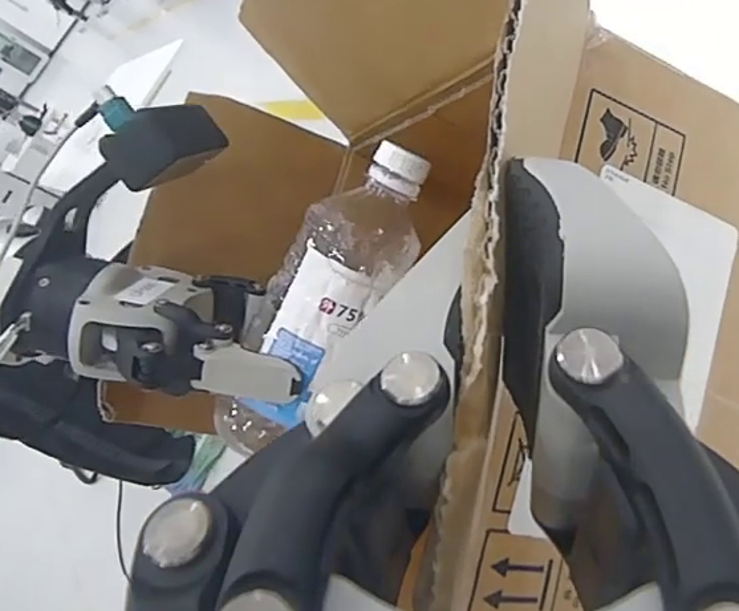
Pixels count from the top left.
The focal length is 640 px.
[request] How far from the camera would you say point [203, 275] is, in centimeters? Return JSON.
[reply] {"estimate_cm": 44.2}
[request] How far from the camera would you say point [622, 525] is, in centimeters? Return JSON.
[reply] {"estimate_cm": 7.7}
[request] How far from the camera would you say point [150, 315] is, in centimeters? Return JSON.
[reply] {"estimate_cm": 35.8}
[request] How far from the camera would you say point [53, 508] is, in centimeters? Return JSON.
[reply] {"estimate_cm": 283.2}
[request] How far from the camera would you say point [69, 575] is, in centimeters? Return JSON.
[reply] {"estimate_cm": 247.3}
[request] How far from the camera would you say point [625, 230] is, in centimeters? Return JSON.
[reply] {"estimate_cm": 9.4}
